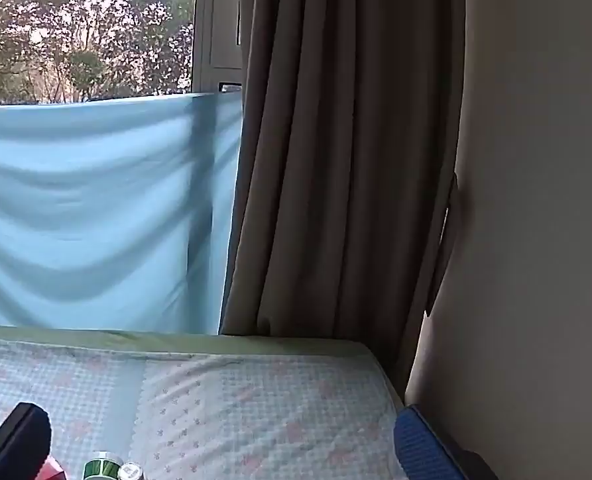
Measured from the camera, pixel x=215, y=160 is 1137 mm away.
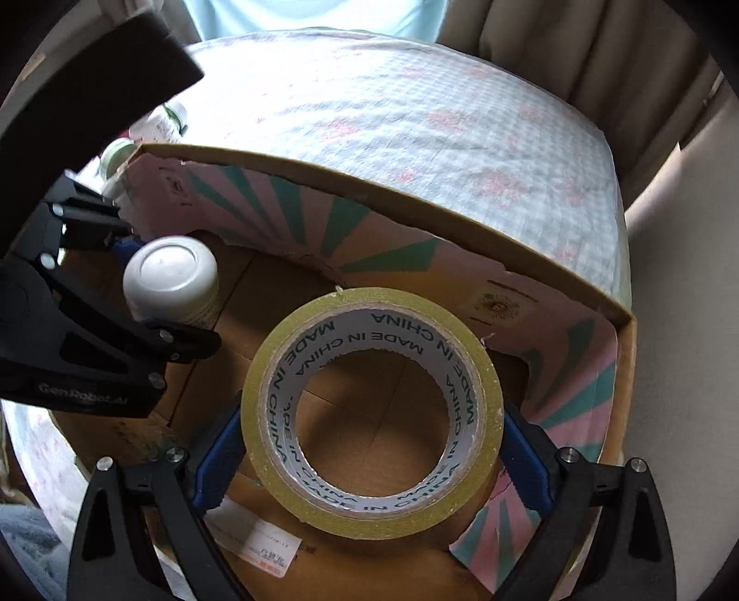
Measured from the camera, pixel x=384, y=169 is 230 mm away.
